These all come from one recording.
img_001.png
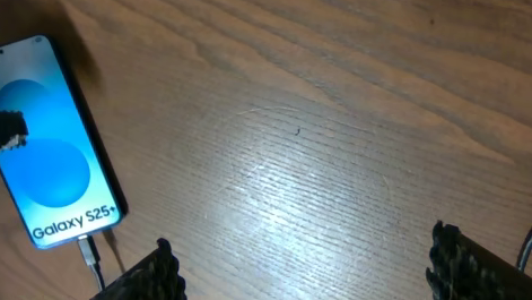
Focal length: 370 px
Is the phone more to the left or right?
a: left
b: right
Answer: a
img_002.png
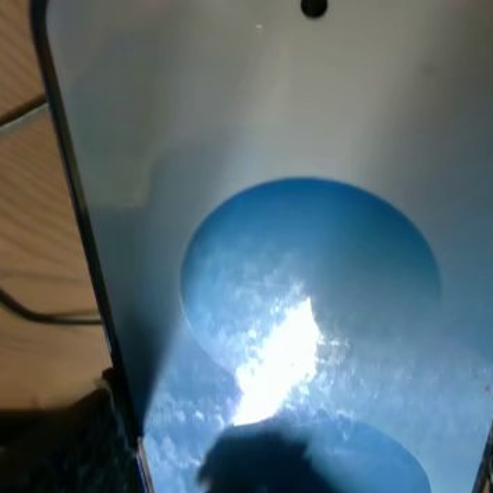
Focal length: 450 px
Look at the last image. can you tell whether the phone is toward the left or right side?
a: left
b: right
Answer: b
